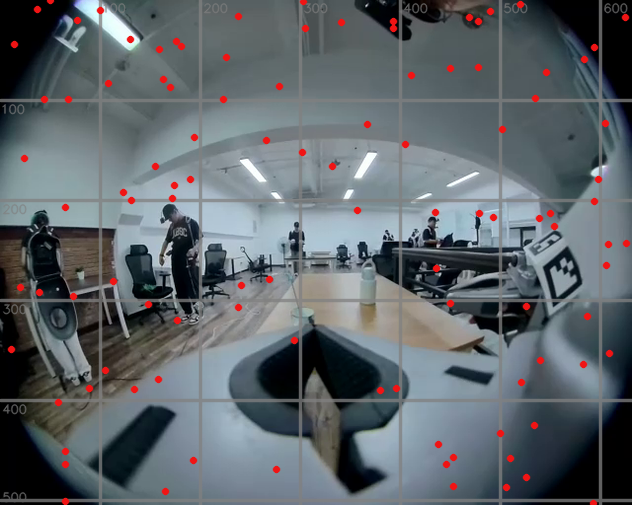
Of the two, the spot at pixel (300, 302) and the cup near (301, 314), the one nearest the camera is the cup near (301, 314).
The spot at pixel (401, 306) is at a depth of 2.1ft.
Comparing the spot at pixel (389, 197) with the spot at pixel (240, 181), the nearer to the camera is the spot at pixel (240, 181).
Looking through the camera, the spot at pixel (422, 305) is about 2.1ft away.
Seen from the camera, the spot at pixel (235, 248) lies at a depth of 15.2ft.
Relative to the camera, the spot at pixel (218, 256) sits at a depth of 9.0ft.
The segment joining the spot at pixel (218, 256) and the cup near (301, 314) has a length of 9.8ft.
